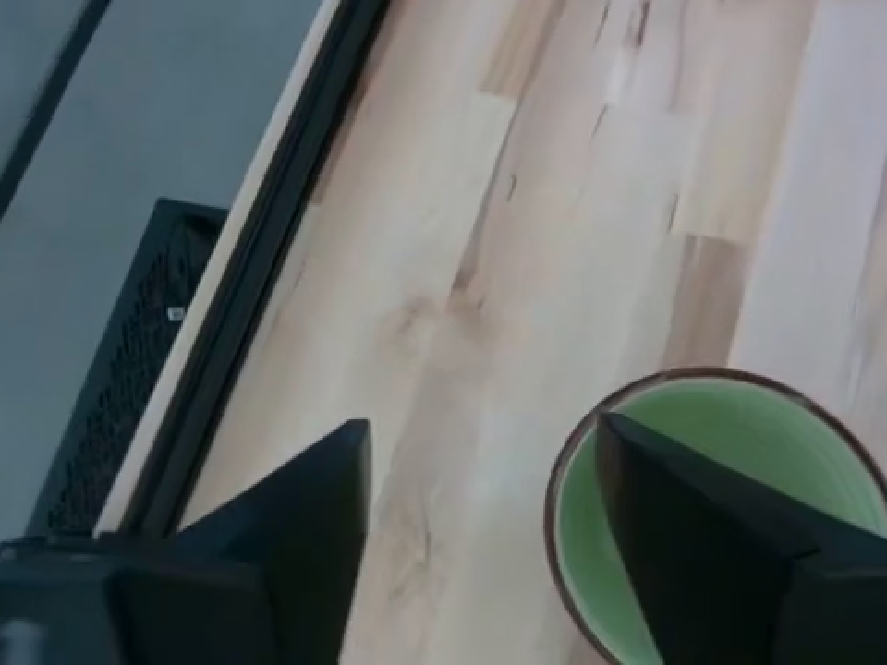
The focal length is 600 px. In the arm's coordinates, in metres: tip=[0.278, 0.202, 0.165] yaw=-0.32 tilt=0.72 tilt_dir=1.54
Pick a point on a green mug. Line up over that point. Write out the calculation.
Green mug: at (734, 414)
Where the gripper would land: (542, 504)
Gap right in the picture ≈ 0.059 m
Gap up in the picture ≈ 0.015 m
Picture right, in the arm's axes = (cos(yaw), sin(yaw)) = (cos(-0.32), sin(-0.32)) = (0.949, -0.315)
Picture up, in the arm's axes = (-sin(yaw), cos(yaw)) = (0.315, 0.949)
Move = gap right × picture right + gap up × picture up = 0.059 × (0.949, -0.315) + 0.015 × (0.315, 0.949) = (0.061, -0.004) m
New position = tip + move = (0.278, 0.202) + (0.061, -0.004) = (0.339, 0.198) m
Distance to move = √(0.061² + (-0.004)²) = 0.061 m
Lined up already (within 0.02 m)? 0.061 ≥ 0.02, so no
